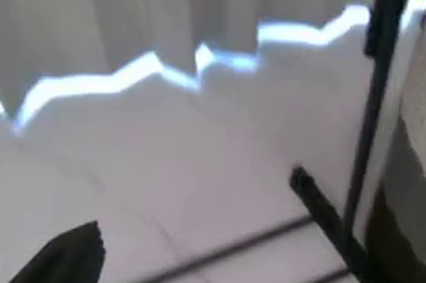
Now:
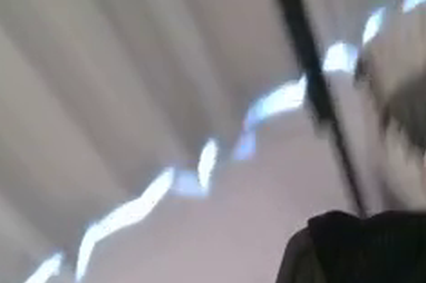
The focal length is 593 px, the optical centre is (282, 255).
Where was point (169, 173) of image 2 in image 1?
[153, 57]
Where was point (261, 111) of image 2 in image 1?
[278, 36]
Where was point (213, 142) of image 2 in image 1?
[214, 47]
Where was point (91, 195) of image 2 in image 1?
[65, 40]
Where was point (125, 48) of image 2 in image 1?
out of view
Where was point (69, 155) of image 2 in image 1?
out of view
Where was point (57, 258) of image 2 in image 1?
out of view
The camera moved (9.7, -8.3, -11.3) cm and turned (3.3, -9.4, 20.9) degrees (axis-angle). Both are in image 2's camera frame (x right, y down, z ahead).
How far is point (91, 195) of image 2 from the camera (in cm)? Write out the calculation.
In image 1: (65, 40)
Lens distortion: small
With the camera's turn undone = (65, 40) rotated by (-3.3, 9.4, -20.9) degrees = (119, 155)
Parallax in y = 155 - 195 = -40 px
Pixels from centre = 155 - 255 = -100 px
Depth = (focal length * move down - pixels from centre * move ahead) / parallax = (593 * (-8.3) - (-100) * (-11.3)) / (-40) = (-4921.9 - 1130) / (-40) = -6051.9 / (-40) = 151.3 cm
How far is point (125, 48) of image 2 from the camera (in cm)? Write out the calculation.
In image 1: out of view, so can't triangulate
Depth by eye: about 132.4 cm
